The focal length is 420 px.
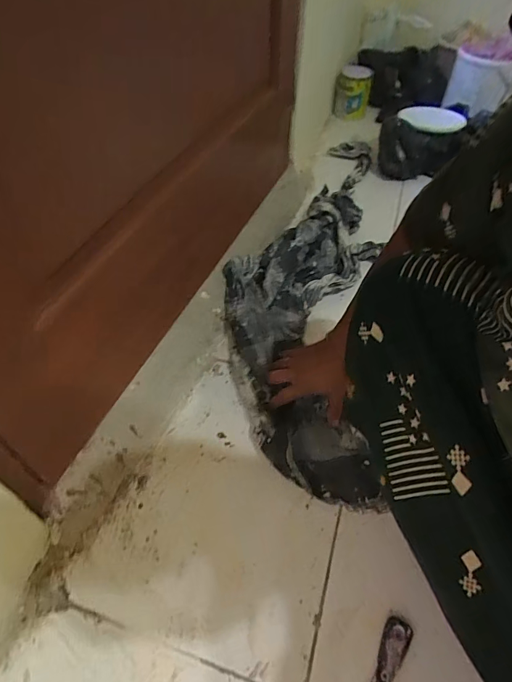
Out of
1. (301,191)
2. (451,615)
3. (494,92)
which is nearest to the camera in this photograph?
(451,615)

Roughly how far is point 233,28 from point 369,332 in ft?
1.642

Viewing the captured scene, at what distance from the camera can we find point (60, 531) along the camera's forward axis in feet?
1.650

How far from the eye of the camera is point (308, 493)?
23.06 inches

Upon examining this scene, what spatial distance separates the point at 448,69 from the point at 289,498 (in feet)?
4.708

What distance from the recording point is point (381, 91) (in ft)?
4.229

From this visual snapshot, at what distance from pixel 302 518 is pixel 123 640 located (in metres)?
0.248

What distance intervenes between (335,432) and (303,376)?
96mm

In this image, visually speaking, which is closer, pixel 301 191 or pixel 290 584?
pixel 290 584

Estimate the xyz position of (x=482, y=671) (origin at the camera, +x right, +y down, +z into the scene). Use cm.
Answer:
(19.4, 28.3, 36.3)

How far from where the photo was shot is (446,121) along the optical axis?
1.131m

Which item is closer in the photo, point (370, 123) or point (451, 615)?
point (451, 615)

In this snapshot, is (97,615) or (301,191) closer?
(97,615)

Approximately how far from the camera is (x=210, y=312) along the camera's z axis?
768 millimetres

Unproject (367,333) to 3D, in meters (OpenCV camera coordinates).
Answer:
(0.103, -0.007, 0.391)

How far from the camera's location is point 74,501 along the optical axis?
52.8 centimetres

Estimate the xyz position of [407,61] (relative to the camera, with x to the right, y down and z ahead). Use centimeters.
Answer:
(46.5, -85.9, 130.0)

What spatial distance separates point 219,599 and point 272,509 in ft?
0.409

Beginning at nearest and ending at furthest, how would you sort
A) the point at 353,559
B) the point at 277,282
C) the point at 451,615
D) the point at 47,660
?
the point at 451,615
the point at 47,660
the point at 353,559
the point at 277,282

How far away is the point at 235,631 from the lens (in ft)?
1.574

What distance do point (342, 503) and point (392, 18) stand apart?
144.8 centimetres

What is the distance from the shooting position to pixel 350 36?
1.177m

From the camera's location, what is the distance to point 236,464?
613mm
